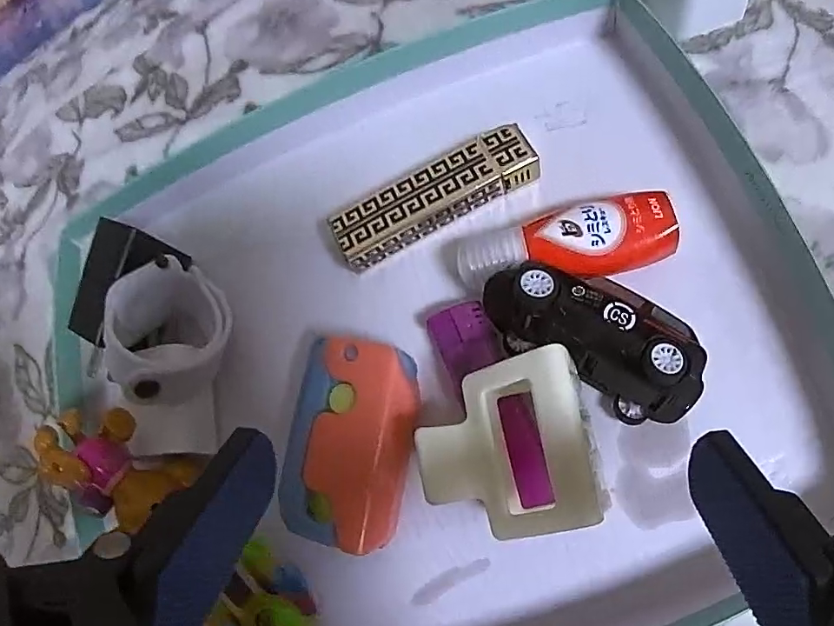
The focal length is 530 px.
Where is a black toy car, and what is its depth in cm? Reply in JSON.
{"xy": [633, 352], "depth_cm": 14.7}
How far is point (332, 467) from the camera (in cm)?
15.9
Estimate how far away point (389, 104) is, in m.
0.225
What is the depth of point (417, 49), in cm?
20.6
